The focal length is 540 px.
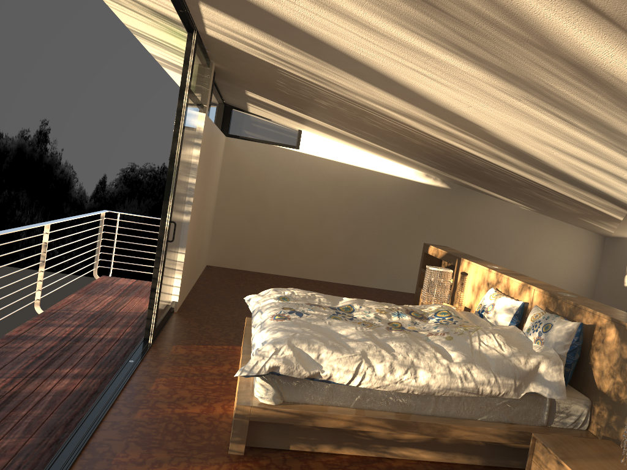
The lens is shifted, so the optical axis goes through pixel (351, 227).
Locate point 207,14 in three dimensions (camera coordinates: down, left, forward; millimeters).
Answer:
(-1414, 957, 3598)

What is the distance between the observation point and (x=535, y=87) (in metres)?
2.91

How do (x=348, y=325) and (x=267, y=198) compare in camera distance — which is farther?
(x=267, y=198)

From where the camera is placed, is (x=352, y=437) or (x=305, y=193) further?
(x=305, y=193)

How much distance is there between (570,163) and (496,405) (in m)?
2.27

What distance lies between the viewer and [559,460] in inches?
103

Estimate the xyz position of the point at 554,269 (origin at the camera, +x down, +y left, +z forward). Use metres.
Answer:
(0.73, -3.46, 9.24)

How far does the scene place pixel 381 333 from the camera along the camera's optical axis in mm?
3433

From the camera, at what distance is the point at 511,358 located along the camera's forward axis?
10.5ft

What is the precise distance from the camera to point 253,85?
19.1 feet

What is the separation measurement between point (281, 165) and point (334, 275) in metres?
1.92

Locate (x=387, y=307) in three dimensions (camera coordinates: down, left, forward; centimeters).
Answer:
(62, -28, 415)

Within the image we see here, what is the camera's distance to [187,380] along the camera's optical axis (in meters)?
3.70

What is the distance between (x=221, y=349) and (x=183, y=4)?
2635 mm

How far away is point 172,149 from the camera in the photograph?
4290 mm

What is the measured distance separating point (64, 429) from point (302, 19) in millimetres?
2532

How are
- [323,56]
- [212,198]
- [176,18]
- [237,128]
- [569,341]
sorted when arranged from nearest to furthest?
[569,341] → [323,56] → [176,18] → [212,198] → [237,128]

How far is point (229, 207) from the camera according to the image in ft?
27.1

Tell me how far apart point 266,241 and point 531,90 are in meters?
5.97

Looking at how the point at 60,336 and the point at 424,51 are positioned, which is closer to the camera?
the point at 424,51

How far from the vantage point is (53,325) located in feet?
14.2

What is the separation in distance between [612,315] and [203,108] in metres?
3.96

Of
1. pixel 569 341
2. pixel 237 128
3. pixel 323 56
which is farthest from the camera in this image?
pixel 237 128
